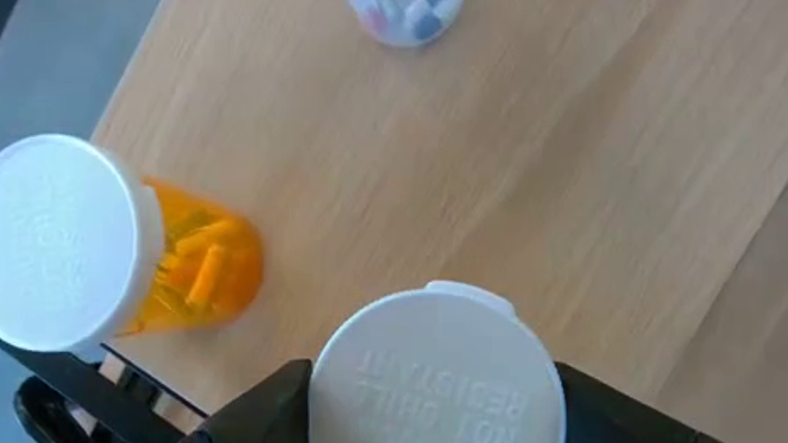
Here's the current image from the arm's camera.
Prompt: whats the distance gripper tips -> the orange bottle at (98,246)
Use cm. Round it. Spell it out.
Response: Seven centimetres.

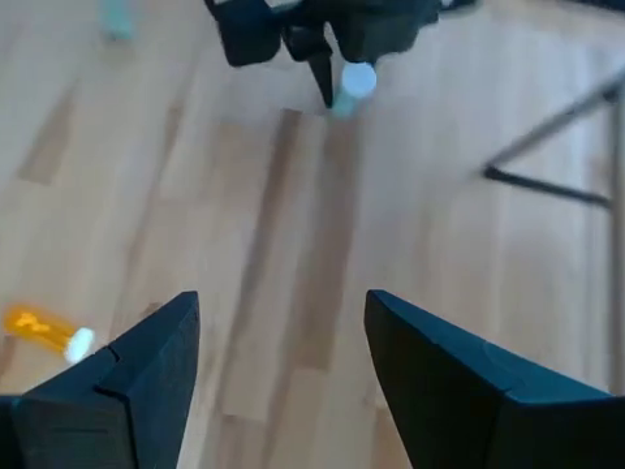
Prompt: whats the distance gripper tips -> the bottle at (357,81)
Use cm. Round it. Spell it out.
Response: Twenty-eight centimetres.

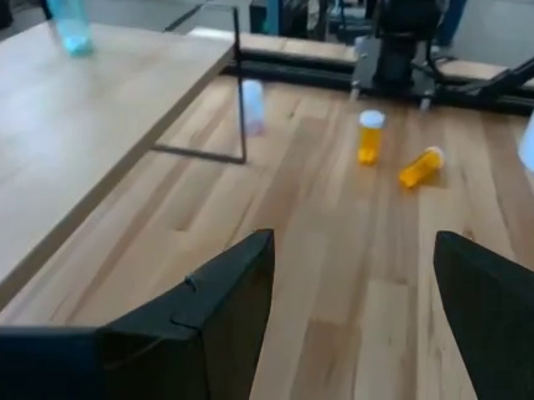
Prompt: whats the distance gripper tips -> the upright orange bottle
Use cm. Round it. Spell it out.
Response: Thirty-seven centimetres.

